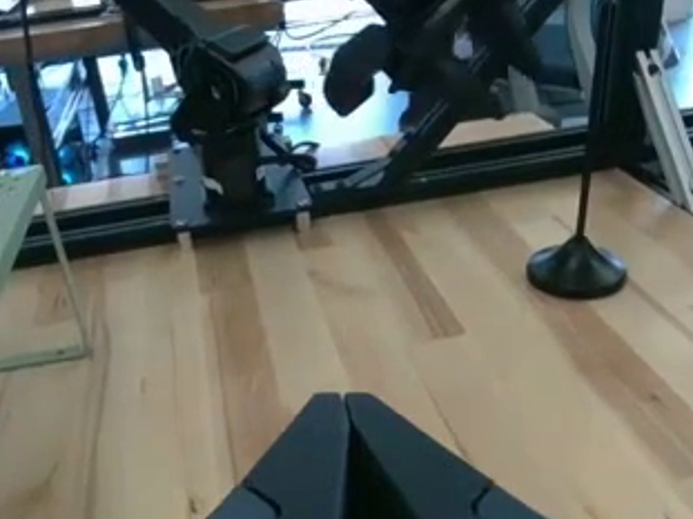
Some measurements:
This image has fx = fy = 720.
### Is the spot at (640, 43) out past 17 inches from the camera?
Yes

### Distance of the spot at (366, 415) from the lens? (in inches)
3.7 inches

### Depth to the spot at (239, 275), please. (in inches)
24.1 inches

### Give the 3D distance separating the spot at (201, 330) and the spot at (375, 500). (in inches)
18.7 inches

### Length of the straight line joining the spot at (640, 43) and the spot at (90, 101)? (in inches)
102.5 inches

